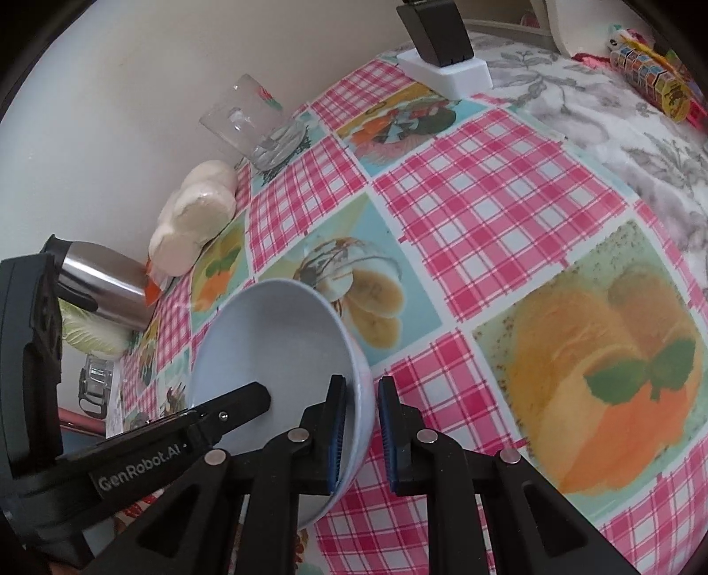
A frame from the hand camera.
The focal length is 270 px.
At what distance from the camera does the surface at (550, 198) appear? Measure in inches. About 4.4 inches from the camera.
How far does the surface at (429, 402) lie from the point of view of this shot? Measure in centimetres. About 11.8 centimetres from the camera.
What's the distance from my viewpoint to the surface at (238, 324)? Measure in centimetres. That's 14.0 centimetres.
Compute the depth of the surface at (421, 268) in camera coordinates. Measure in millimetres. Somewhere near 142 millimetres.
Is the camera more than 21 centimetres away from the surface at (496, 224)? no
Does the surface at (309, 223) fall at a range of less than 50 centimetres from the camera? yes
